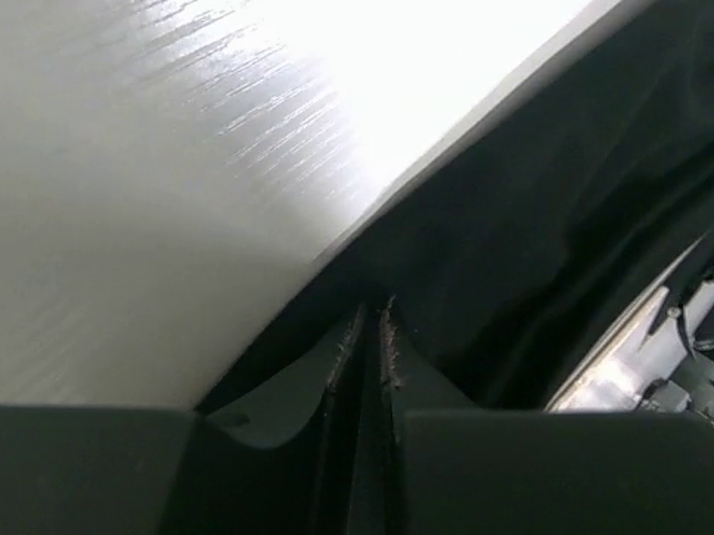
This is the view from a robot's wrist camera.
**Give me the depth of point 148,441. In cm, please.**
3.5 centimeters.

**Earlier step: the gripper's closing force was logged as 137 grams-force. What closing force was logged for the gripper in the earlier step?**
The logged closing force was 137 grams-force.

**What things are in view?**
In view are a shiny pale surface with a grain-like texture, dark fabric, the gripper's dark fingers, and a pale and metallic object with dark parts at the right edge.

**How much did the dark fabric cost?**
The photo can't show what the fabric cost, so I can't tell.

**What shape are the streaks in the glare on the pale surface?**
Thin, roughly straight lines

